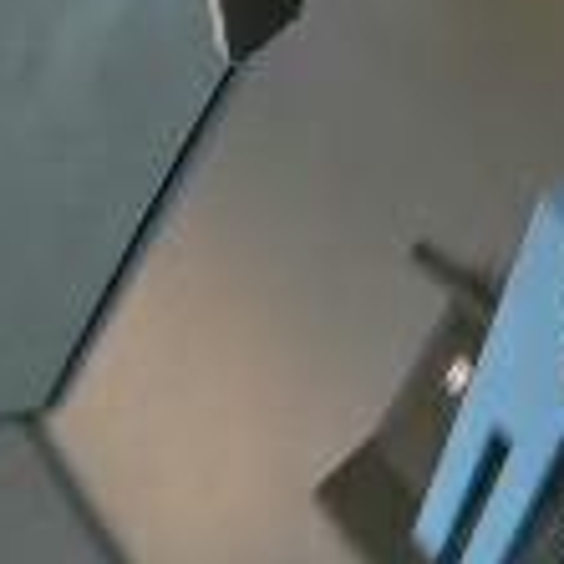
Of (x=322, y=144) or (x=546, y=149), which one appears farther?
(x=322, y=144)

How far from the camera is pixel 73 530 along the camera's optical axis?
0.470 meters

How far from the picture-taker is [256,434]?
1.409 feet

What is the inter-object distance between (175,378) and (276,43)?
6.01 inches

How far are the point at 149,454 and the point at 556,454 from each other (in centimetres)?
24.9

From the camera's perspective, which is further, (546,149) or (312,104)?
(312,104)

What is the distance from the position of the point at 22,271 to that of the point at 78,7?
119mm

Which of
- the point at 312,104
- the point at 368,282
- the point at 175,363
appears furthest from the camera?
the point at 175,363

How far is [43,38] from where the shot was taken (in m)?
0.445

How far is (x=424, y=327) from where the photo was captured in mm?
388

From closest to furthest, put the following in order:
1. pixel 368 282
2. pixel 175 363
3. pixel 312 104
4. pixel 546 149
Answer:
pixel 546 149 < pixel 368 282 < pixel 312 104 < pixel 175 363

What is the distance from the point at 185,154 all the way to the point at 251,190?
0.049 metres

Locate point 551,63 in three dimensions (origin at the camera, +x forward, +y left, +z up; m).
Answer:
(0.370, -0.129, 0.078)

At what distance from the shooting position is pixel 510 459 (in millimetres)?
302

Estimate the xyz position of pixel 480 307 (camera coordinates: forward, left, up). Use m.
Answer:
(0.314, -0.080, -0.008)

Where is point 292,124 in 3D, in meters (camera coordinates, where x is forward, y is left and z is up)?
(0.438, -0.007, 0.064)

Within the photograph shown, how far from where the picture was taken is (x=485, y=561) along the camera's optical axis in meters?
0.328

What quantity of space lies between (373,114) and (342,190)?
3.4cm

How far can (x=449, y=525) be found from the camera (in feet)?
1.112

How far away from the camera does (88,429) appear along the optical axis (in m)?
0.487

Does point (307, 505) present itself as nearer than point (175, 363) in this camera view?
Yes

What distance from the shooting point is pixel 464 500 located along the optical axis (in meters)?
0.336
